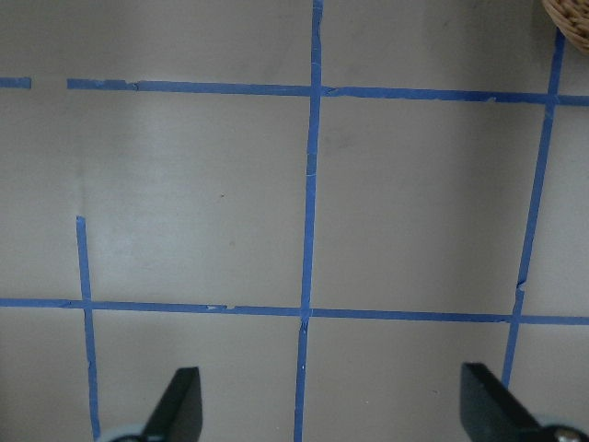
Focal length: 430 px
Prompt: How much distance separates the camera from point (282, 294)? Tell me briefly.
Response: About 0.475 m from the camera.

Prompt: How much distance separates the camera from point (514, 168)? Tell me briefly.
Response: About 0.441 m from the camera.

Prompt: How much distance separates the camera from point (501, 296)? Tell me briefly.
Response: About 0.474 m from the camera.

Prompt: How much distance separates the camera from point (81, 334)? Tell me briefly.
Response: About 0.490 m from the camera.

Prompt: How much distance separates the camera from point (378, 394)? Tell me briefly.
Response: About 0.503 m from the camera.

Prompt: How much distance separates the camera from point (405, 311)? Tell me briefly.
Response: About 0.478 m from the camera.

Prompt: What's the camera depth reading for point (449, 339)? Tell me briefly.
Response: The camera is 0.486 m from point (449, 339).

